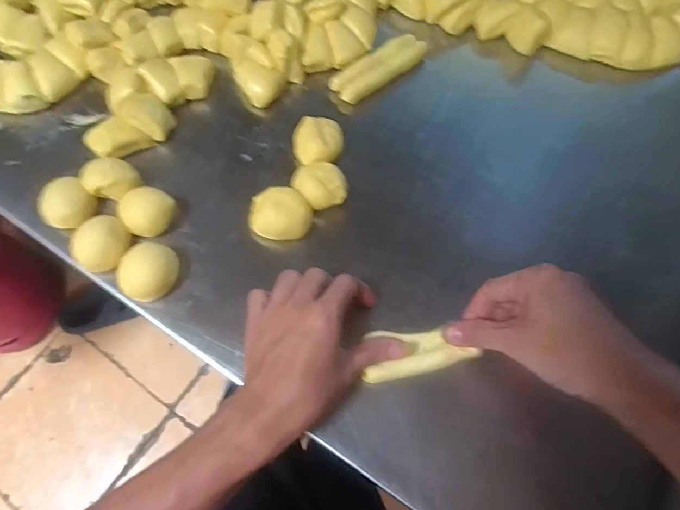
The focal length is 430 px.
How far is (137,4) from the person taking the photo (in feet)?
1.552

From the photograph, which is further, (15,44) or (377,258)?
(15,44)

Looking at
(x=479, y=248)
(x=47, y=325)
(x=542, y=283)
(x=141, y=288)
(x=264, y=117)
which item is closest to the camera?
(x=542, y=283)

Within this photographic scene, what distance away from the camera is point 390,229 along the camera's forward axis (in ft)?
1.293

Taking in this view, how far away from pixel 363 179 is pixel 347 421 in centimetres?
21.8

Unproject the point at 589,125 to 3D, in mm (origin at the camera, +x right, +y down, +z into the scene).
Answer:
(237, -123, 436)

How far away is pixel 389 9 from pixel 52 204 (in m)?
0.399

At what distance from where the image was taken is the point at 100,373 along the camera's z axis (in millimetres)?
1159

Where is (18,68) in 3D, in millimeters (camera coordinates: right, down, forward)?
(-319, -185, 416)

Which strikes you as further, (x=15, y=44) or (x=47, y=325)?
(x=47, y=325)

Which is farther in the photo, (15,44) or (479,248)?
(15,44)

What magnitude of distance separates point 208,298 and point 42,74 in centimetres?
29.4

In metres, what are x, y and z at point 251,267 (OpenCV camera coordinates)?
(-0.077, 0.011, 0.370)

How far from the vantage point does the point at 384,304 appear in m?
0.362

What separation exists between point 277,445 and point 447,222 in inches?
9.41

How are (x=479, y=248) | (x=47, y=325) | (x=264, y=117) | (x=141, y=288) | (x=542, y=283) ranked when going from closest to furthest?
(x=542, y=283) → (x=141, y=288) → (x=479, y=248) → (x=264, y=117) → (x=47, y=325)

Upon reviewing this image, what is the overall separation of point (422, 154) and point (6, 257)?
3.176 ft

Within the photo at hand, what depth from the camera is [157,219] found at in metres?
0.370

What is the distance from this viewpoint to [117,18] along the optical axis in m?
0.450

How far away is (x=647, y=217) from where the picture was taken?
1.320 ft

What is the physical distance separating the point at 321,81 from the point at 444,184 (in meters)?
0.172

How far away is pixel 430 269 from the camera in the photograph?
378 millimetres

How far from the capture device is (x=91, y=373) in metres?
1.159
